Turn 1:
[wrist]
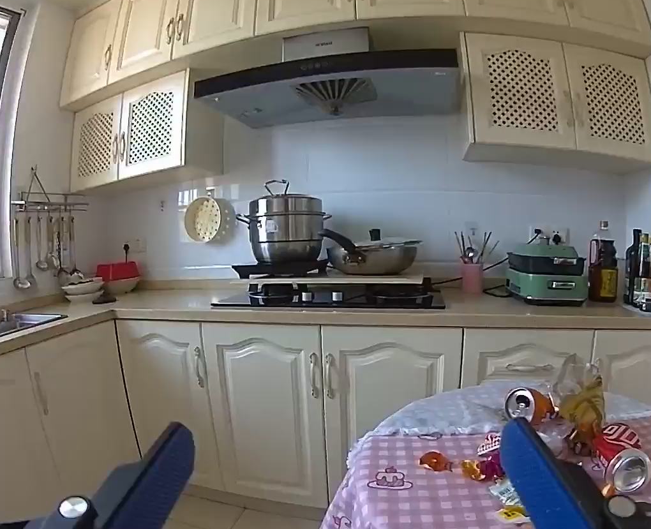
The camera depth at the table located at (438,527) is 0.32 m.
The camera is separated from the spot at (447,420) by 0.57 m.
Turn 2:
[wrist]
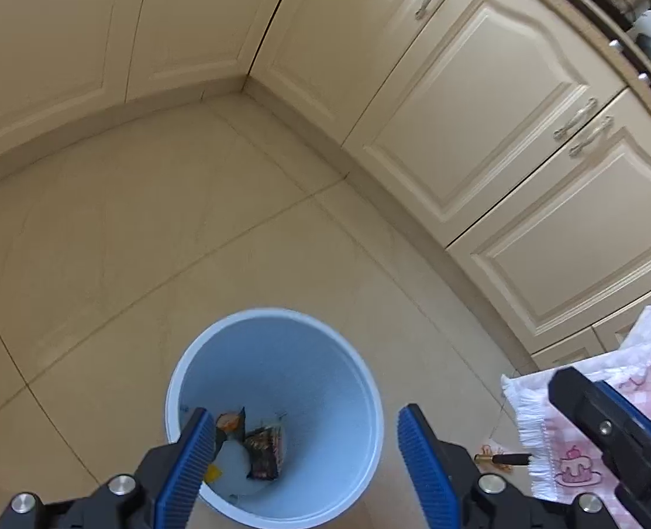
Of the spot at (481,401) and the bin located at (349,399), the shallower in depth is the bin located at (349,399).
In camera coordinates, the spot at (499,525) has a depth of 0.05 m.
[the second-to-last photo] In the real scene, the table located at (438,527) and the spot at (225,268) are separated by 1.64 m, point to point.
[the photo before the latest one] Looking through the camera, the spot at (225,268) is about 1.84 m away.
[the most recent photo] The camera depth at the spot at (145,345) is 0.55 m.
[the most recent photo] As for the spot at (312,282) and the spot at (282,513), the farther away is the spot at (312,282).
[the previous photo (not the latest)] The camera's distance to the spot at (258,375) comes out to 1.19 m.
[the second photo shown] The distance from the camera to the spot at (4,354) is 0.42 m.
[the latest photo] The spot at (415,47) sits 0.73 m from the camera.
